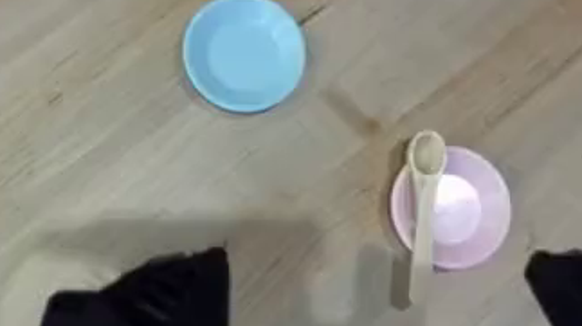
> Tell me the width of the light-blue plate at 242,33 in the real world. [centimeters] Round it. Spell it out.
eight centimetres
